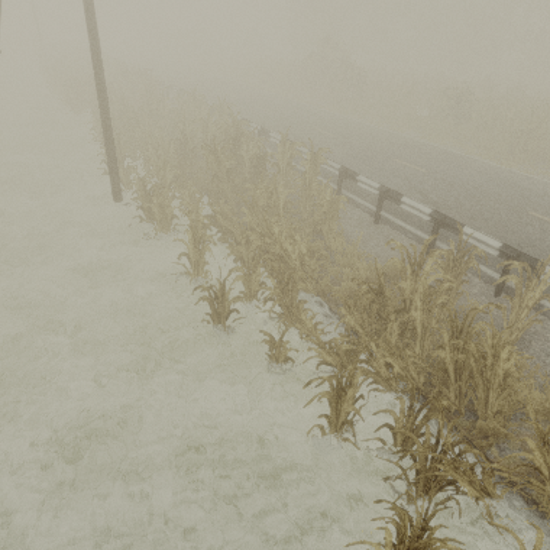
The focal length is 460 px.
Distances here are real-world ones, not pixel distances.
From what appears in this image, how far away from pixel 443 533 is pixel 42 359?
7.01 metres

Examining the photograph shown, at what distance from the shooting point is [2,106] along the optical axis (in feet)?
98.2

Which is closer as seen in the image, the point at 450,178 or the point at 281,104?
the point at 450,178

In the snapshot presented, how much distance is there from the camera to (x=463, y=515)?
19.0ft

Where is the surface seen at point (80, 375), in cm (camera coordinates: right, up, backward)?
(-344, -178, -776)

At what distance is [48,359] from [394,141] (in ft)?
57.1

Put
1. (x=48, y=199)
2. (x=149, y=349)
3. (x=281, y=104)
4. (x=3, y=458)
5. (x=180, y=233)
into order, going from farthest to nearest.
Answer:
1. (x=281, y=104)
2. (x=48, y=199)
3. (x=180, y=233)
4. (x=149, y=349)
5. (x=3, y=458)

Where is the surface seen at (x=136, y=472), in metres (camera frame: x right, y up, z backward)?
(-1.93, -2.76, -6.06)

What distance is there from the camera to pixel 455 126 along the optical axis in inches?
974

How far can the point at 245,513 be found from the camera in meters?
5.65

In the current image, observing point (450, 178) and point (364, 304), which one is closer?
point (364, 304)

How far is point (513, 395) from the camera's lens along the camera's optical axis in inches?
241

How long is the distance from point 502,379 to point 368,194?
9161mm

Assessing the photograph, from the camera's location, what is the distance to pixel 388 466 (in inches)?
248

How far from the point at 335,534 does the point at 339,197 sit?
288 inches

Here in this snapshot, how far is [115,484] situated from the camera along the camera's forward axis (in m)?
5.86

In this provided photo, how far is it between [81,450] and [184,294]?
4720 mm

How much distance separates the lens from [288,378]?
8104 millimetres

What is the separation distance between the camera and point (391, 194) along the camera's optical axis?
12344 millimetres

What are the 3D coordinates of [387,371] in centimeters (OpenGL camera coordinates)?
(165, -146, -693)

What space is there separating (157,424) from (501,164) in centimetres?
1687

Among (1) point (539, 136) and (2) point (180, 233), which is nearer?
(2) point (180, 233)

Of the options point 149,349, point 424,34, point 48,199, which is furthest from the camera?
point 424,34
